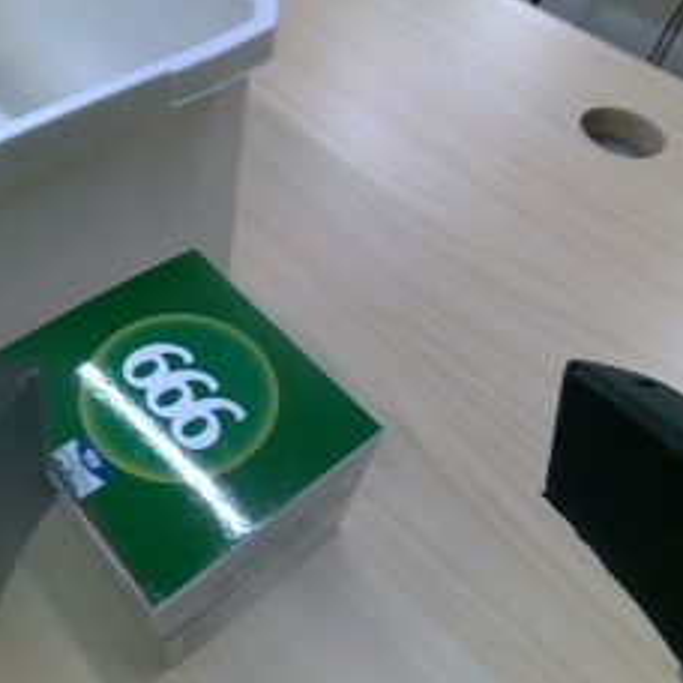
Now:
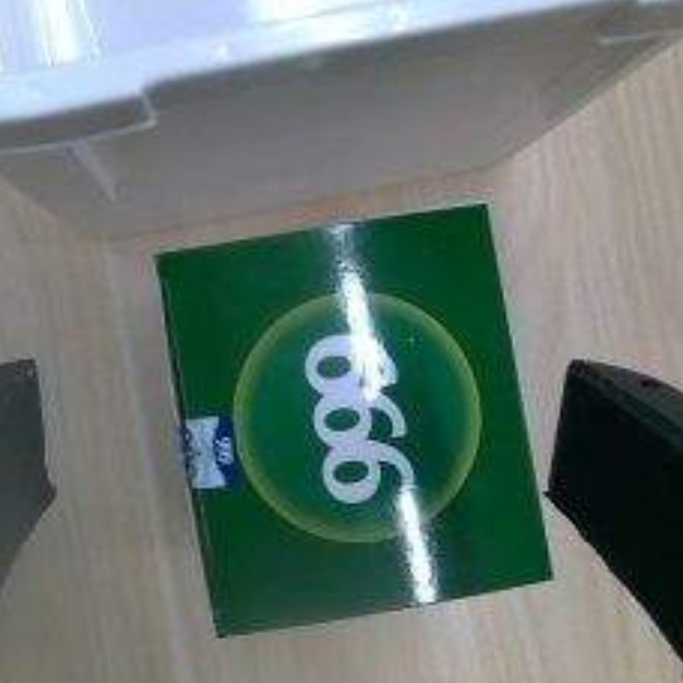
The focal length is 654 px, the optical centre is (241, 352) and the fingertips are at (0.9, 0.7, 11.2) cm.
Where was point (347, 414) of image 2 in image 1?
[171, 393]
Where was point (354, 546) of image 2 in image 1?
[224, 476]
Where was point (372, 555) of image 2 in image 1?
[243, 476]
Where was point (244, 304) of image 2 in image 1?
[60, 360]
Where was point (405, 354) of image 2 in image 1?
[194, 341]
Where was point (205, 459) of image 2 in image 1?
[79, 473]
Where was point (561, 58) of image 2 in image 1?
[173, 131]
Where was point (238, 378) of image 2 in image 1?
[78, 405]
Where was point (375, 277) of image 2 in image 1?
[148, 307]
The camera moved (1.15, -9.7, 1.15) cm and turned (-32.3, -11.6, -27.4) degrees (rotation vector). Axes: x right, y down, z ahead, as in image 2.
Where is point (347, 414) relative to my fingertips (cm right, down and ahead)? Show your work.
Match in image 1: (171, 393)
Lens distortion: small
With the camera's turn undone = (171, 393) rotated by (32.3, 11.6, 27.4) degrees = (387, -1)
Disparity in y = -1 - 414 = -415 px
Pixels from centre = -1 - 352 = -353 px
Depth = (focal length * move down - pixels from centre * move ahead) / disparity = (654 * (-9.7) - (-353) * 1.15) / (-415) = (-6343.8 - (-405.95)) / (-415) = -5937.85 / (-415) = 14.3 cm
Right of the camera = (x - centre x) * depth / focal length = (347 - 241) * 14.3 / 654 = 2.3 cm
Down from the camera = (y - centre y) * depth / focal length = (414 - 352) * 14.3 / 654 = 1.4 cm
From the fingertips = (right, down, depth) - fingertips = (2.3, 1.4, 14.3) - (0.9, 0.7, 11.2) = (1.4, 0.7, 3.1) cm
Between the fingers? no
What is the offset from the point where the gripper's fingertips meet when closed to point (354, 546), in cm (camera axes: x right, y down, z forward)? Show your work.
Match in image 1: (224, 476)
Lens distortion: small
With the camera's turn undone = (224, 476) rotated by (32.3, 11.6, 27.4) degrees = (393, 117)
Disparity in y = 117 - 546 = -429 px
Pixels from centre = 117 - 352 = -235 px
Depth = (focal length * move down - pixels from centre * move ahead) / disparity = (654 * (-9.7) - (-235) * 1.15) / (-429) = (-6343.8 - (-270.25)) / (-429) = -6073.55 / (-429) = 14.2 cm
Right of the camera = (x - centre x) * depth / focal length = (354 - 241) * 14.2 / 654 = 2.5 cm
Down from the camera = (y - centre y) * depth / focal length = (546 - 352) * 14.2 / 654 = 4.2 cm
From the fingertips = (right, down, depth) - fingertips = (2.5, 4.2, 14.2) - (0.9, 0.7, 11.2) = (1.6, 3.5, 3.0) cm
Between the fingers? no
